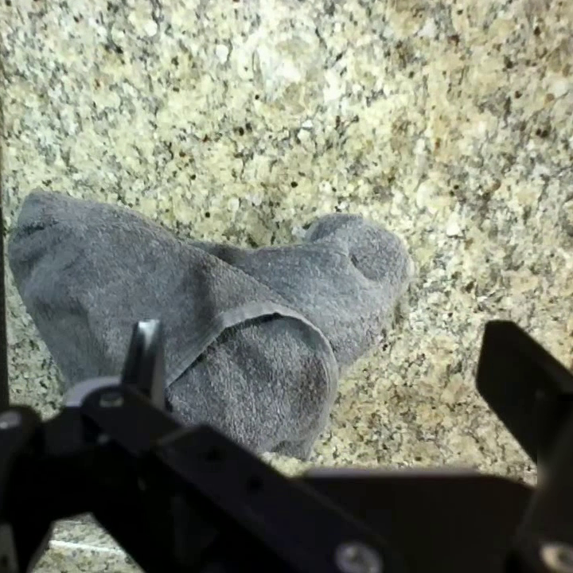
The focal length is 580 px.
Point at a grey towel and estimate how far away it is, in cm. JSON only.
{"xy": [271, 313], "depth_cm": 33.7}
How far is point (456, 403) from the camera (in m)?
0.53
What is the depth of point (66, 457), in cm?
11.1
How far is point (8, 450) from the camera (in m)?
0.10
